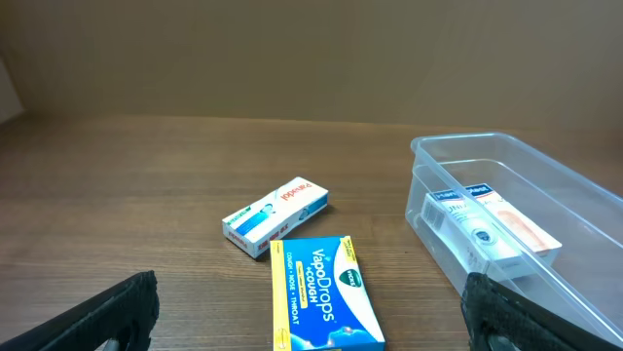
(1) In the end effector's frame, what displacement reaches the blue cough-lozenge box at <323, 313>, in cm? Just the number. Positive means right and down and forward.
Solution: [1.0, 12.8, 10.0]
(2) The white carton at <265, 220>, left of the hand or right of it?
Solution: left
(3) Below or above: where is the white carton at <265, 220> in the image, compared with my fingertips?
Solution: above
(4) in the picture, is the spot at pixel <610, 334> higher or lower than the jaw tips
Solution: lower
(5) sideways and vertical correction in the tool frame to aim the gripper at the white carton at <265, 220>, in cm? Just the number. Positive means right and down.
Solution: [-4.8, 11.4]
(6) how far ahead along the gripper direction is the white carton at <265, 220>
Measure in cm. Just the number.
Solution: 20.4
